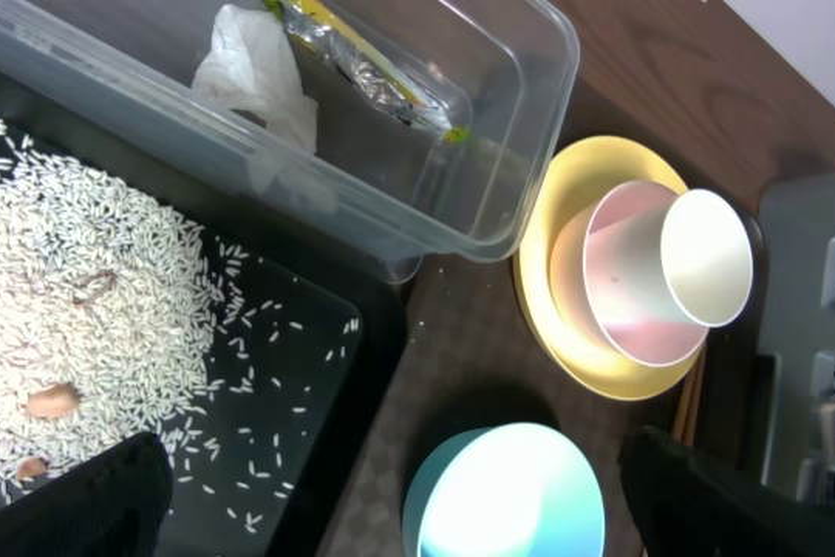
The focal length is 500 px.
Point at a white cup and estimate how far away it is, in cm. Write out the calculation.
Location: (671, 256)
Edge pixels: (586, 257), (752, 257)
Size in the image = 752 - 586 = 166 px
Actual size: about 9.5 cm
Depth = focal length * actual size / size in the image = 500 * 9.5 / 166 = 28.6 cm
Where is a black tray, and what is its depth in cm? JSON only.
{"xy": [293, 273], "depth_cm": 27.8}
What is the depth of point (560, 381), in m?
0.343
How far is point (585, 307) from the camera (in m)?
0.301
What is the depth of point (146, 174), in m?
0.250
